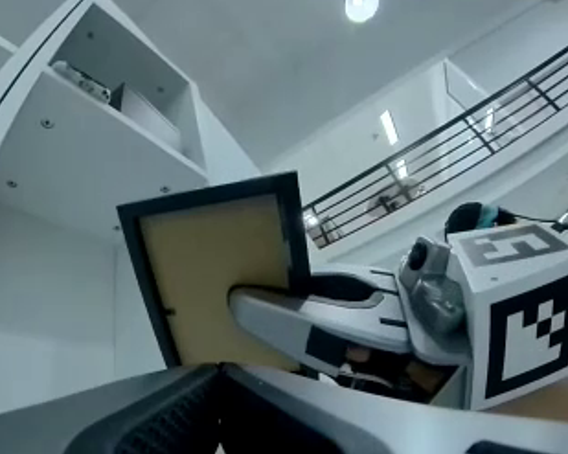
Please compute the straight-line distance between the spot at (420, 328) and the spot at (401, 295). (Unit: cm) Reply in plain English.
The estimated distance from the spot at (401, 295) to the spot at (420, 328) is 3.6 centimetres.
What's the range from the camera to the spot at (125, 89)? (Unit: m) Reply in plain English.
The distance between the lens and the spot at (125, 89) is 0.331 metres.
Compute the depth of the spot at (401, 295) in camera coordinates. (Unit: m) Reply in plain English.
The camera sees the spot at (401, 295) at a depth of 0.176 metres.
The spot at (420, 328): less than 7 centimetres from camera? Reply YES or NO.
NO.
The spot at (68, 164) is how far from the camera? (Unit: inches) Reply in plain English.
The camera is separated from the spot at (68, 164) by 11.2 inches.
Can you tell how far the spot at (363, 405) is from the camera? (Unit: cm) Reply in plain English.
Measured from the camera, the spot at (363, 405) is 6.8 centimetres away.
